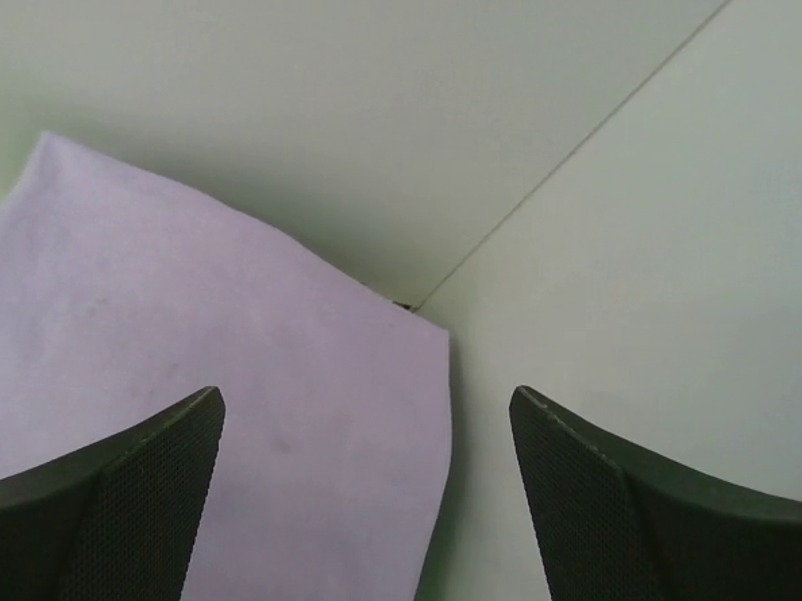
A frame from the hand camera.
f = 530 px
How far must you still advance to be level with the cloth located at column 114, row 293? About 0.087 metres.
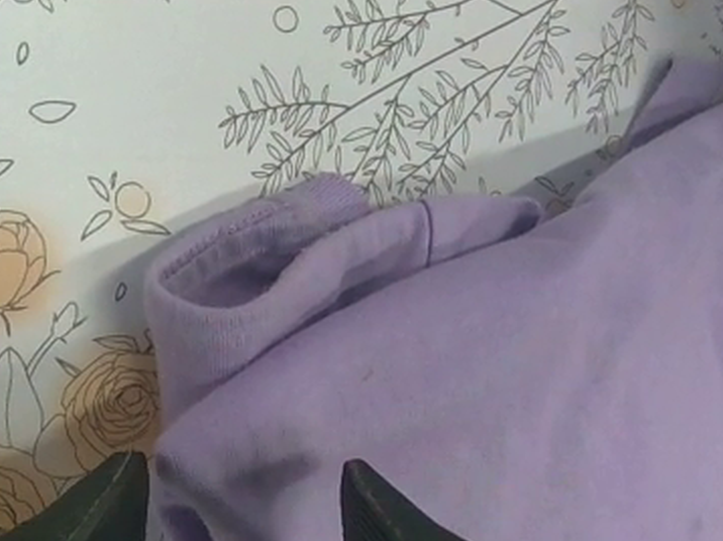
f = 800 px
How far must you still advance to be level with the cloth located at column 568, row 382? About 0.043 metres.
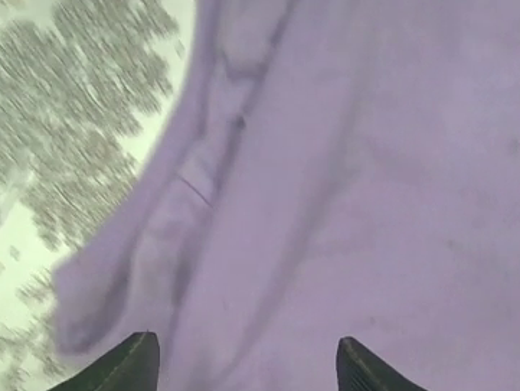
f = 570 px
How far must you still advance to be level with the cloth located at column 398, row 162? About 0.119 metres.
